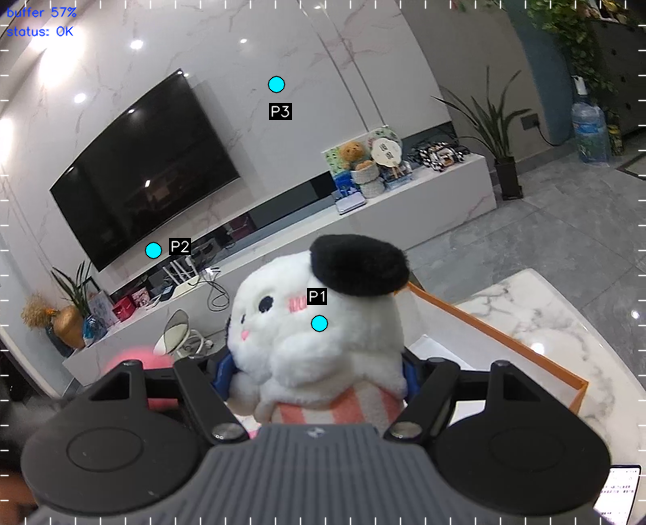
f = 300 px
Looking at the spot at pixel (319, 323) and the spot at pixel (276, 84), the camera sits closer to the spot at pixel (319, 323).
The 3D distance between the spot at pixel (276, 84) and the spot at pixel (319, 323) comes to 1.63 meters.
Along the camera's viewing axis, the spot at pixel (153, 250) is 1.76 meters out.
